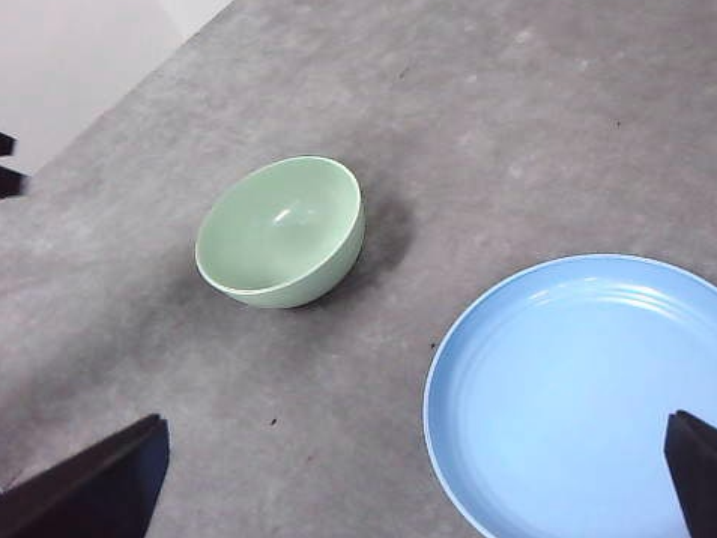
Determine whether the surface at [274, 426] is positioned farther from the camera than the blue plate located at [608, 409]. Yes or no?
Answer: yes
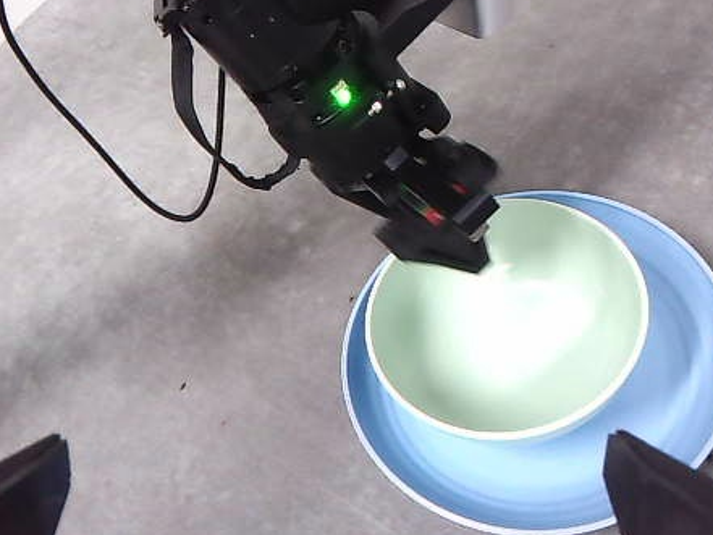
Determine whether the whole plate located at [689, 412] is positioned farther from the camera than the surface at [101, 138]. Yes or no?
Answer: no
